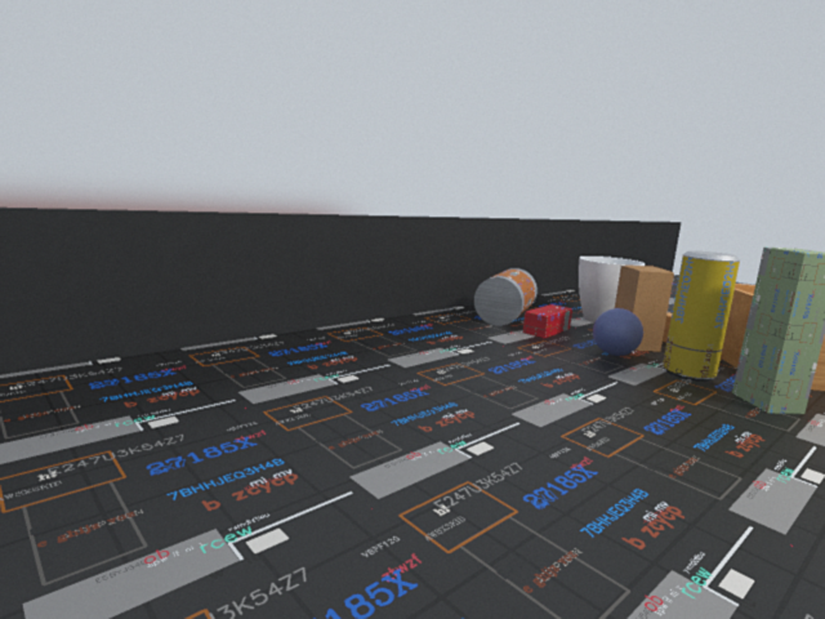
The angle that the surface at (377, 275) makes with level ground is 90°.
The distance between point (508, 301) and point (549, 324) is 3 inches.
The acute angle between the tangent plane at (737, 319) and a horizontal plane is 90°.
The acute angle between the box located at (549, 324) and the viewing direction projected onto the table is 40°.
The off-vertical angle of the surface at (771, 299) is 0°.
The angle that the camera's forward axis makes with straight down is 77°.
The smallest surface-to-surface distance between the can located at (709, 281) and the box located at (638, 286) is 2 inches.
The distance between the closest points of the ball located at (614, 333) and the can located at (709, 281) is 1 inch.
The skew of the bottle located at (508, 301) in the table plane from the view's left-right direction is 66°.
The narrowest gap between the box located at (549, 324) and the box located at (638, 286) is 2 inches.
